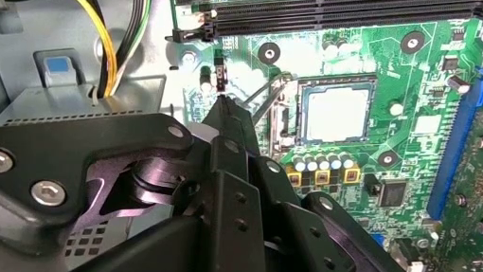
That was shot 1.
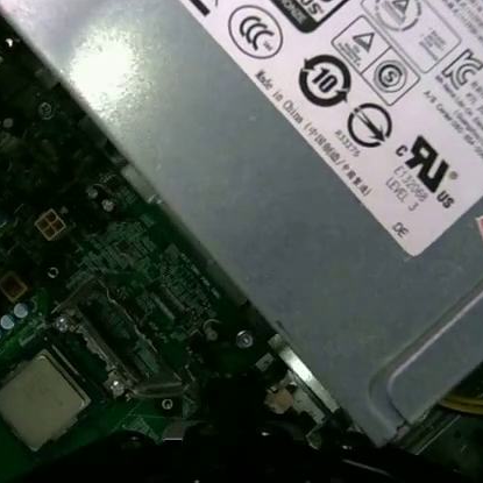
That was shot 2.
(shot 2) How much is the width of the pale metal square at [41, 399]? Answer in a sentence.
The breadth of the pale metal square at [41, 399] is about 3.3 cm.
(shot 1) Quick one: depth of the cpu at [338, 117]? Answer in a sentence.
The camera depth at the cpu at [338, 117] is 21.5 cm.
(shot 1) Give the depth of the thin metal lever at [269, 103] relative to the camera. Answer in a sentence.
From the lens, the thin metal lever at [269, 103] is about 21.6 cm away.
